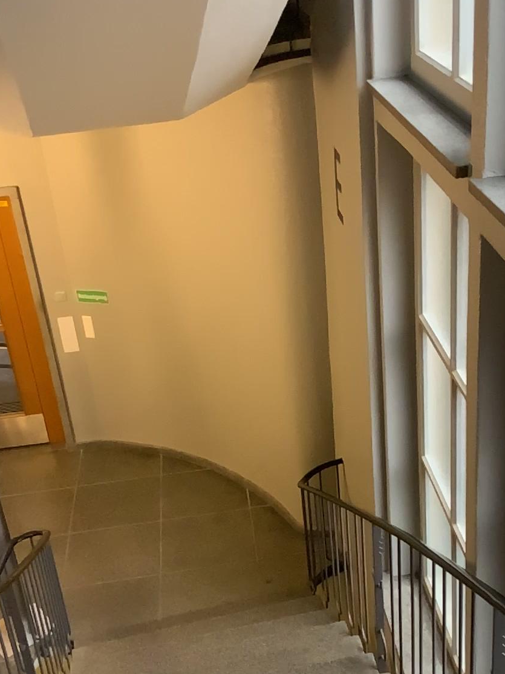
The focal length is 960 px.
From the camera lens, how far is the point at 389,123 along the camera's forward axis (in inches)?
166

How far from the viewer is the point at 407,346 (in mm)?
4730

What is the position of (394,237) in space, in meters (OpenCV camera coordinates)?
(0.70, -0.49, 4.74)

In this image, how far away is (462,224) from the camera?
3.13 m

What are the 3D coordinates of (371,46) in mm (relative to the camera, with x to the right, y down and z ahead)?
(550, -1329, 4465)

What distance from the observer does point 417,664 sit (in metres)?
3.93

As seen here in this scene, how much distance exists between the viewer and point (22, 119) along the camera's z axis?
4673 mm

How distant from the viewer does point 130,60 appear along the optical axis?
4.04 m

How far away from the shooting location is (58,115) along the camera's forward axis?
4703 mm

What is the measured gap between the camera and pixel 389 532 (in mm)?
4322

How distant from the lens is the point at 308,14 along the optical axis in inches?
195
